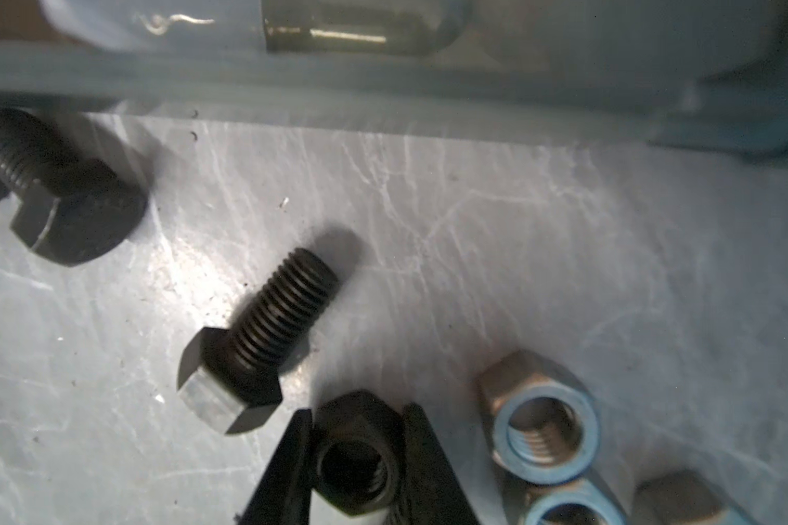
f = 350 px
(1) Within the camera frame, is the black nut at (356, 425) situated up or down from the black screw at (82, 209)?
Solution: down
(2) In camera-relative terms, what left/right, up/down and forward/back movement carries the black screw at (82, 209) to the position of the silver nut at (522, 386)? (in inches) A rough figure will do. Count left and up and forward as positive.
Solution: -4, -2, +0
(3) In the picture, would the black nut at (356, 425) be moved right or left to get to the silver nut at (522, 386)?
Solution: right
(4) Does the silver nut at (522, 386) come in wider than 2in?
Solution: No
